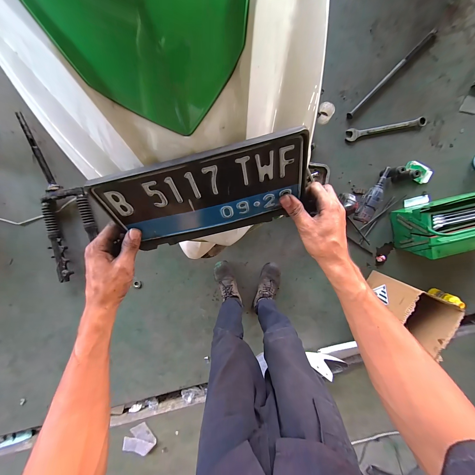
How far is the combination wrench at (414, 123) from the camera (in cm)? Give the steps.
Edges: (344, 137), (427, 119)
Actual size across the line of sight ≈ 40.5 cm
Apparent size = sqrt((427 - 344)^2 + (137 - 119)^2) = 85 px
Focal length ≈ 210 px
Depth = focal length * actual size / apparent size = 210 * 40.5 / 85 = 100.1 cm
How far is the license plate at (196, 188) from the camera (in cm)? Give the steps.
Edges: (86, 191), (308, 135)
Actual size across the line of sight ≈ 32.6 cm
Apparent size = sqrt((308 - 86)^2 + (191 - 135)^2) = 229 px
Depth = focal length * actual size / apparent size = 210 * 32.6 / 229 = 29.9 cm
